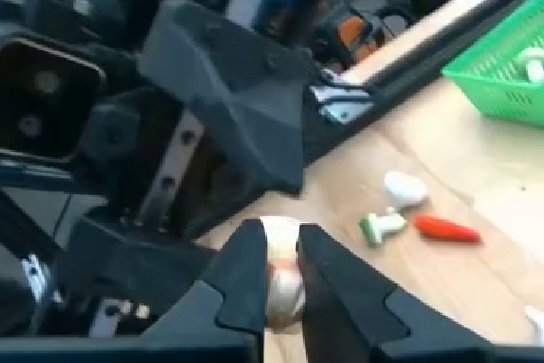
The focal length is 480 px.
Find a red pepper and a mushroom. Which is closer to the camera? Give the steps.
Red pepper: at (432, 225), depth ≈ 37.7 cm
Mushroom: at (535, 57), depth ≈ 45.2 cm
Comparison: 37.7 < 45.2
Closer: red pepper
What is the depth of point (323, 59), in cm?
212.2
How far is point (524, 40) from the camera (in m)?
0.472
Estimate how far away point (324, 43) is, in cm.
206.8
